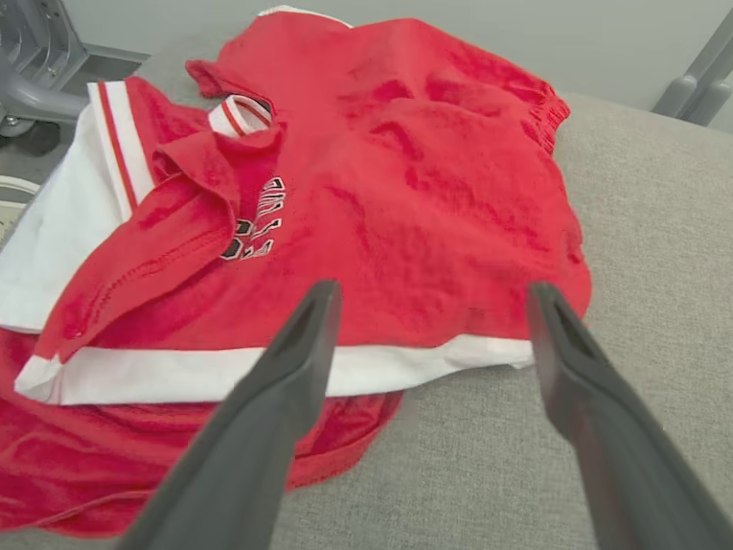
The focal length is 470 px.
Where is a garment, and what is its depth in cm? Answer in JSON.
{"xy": [377, 185], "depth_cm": 21.4}
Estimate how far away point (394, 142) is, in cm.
24.6
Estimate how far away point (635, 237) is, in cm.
30.0
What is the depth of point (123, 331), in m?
0.174
